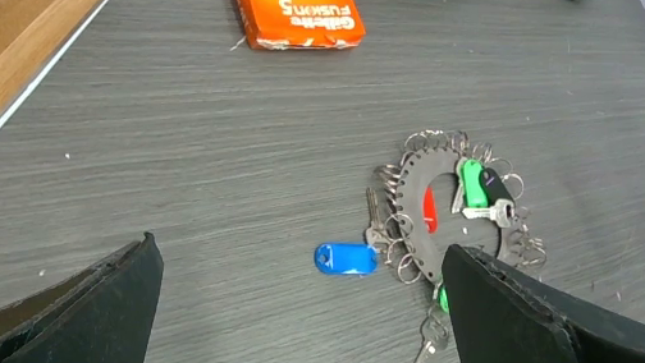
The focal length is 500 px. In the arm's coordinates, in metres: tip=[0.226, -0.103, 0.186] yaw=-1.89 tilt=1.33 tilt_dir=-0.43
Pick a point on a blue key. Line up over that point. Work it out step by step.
Blue key: pixel (335, 258)
Spot straight below the gripper: (181, 336)
Error right in the image ≈ 0.101 m
Error up in the image ≈ 0.059 m
Image right, in the arm's axes = (cos(yaw), sin(yaw)) = (cos(-1.89), sin(-1.89)) = (-0.314, -0.949)
Image up, in the arm's axes = (-sin(yaw), cos(yaw)) = (0.949, -0.314)
Move = error right × image right + error up × image up = 0.101 × (-0.314, -0.949) + 0.059 × (0.949, -0.314) = (0.024, -0.114) m
New position = tip + move = (0.226, -0.103) + (0.024, -0.114) = (0.250, -0.217) m
Length of the move = √(0.024² + (-0.114)²) = 0.116 m
Lined up before the move (within 0.02 m)? 0.116 ≥ 0.02, so no
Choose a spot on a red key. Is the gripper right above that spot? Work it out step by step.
Red key: pixel (430, 212)
Spot straight below the gripper: (181, 336)
Error right in the image ≈ 0.189 m
Error up in the image ≈ 0.108 m
Image right, in the arm's axes = (cos(yaw), sin(yaw)) = (cos(-1.89), sin(-1.89)) = (-0.314, -0.949)
Image up, in the arm's axes = (-sin(yaw), cos(yaw)) = (0.949, -0.314)
Move = error right × image right + error up × image up = 0.189 × (-0.314, -0.949) + 0.108 × (0.949, -0.314) = (0.043, -0.213) m
New position = tip + move = (0.226, -0.103) + (0.043, -0.213) = (0.269, -0.316) m
Length of the move = √(0.043² + (-0.213)²) = 0.217 m
Lined up (within 0.02 m)? 0.217 ≥ 0.02, so no
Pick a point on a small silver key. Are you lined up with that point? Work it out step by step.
Small silver key: pixel (501, 212)
Spot straight below the gripper: (181, 336)
Error right in the image ≈ 0.264 m
Error up in the image ≈ 0.120 m
Image right, in the arm's axes = (cos(yaw), sin(yaw)) = (cos(-1.89), sin(-1.89)) = (-0.314, -0.949)
Image up, in the arm's axes = (-sin(yaw), cos(yaw)) = (0.949, -0.314)
Move = error right × image right + error up × image up = 0.264 × (-0.314, -0.949) + 0.120 × (0.949, -0.314) = (0.031, -0.288) m
New position = tip + move = (0.226, -0.103) + (0.031, -0.288) = (0.257, -0.391) m
Length of the move = √(0.031² + (-0.288)²) = 0.290 m
Lined up (within 0.02 m)? 0.290 ≥ 0.02, so no
